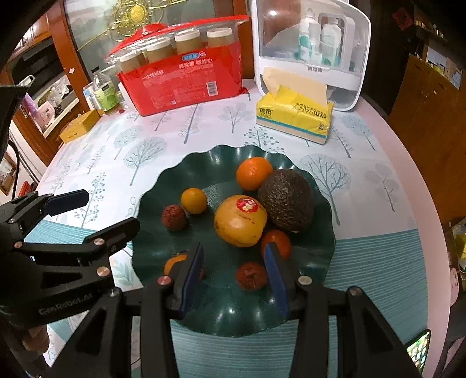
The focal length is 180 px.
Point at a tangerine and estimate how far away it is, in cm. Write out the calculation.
Pixel: (254, 173)
Opposite edges: (240, 187), (264, 158)
Apparent span = √((264 − 240)² + (187 − 158)²) = 38 px
Physical span ≈ 4.6 cm
Distance from the camera = focal length × physical span ÷ apparent span = 180 × 4.6 ÷ 38 = 21.8 cm
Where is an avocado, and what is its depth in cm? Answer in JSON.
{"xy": [287, 199], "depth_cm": 16.7}
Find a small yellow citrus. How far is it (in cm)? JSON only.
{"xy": [193, 200], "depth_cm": 20.1}
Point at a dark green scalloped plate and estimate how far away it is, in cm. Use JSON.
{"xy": [227, 317], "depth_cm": 14.6}
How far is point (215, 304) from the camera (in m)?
0.158
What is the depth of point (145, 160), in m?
0.297
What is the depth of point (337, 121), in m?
0.315
